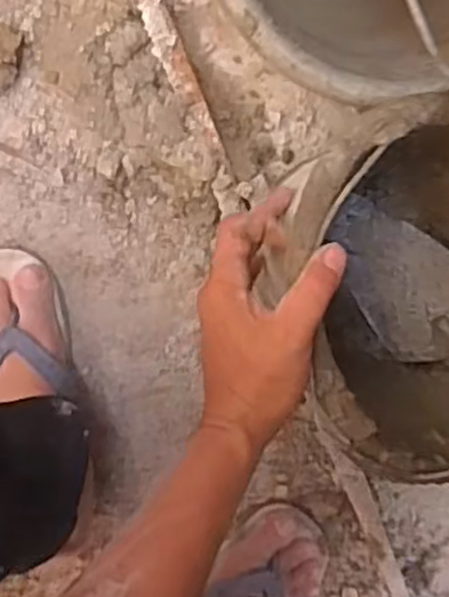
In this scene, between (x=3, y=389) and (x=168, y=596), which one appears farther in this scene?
(x=3, y=389)

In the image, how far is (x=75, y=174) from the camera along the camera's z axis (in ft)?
2.159

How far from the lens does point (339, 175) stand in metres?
0.442

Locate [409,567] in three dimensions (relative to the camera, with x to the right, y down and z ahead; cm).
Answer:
(17.8, 25.3, 76.9)

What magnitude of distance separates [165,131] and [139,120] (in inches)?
0.98

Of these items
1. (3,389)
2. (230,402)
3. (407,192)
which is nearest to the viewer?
(230,402)

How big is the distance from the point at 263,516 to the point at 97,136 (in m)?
0.395

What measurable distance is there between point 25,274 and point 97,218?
0.257 ft

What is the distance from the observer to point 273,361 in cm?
44.6

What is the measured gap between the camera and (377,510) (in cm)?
74.5

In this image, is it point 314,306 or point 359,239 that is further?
point 359,239

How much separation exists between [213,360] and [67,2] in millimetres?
342

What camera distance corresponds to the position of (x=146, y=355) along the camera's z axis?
2.299 feet

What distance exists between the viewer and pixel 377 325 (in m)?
0.612

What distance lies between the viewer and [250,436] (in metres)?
0.452

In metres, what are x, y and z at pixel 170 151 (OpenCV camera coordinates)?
(-0.045, -0.122, 0.606)

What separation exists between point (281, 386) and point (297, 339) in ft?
0.099

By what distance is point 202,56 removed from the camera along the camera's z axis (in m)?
0.615

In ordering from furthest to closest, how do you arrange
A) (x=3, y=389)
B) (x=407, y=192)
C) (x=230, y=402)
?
1. (x=3, y=389)
2. (x=407, y=192)
3. (x=230, y=402)

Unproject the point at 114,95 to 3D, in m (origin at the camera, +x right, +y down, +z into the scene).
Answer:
(-0.094, -0.173, 0.621)

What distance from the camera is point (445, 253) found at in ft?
1.946

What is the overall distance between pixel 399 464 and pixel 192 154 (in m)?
0.282

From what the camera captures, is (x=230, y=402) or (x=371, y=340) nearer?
(x=230, y=402)
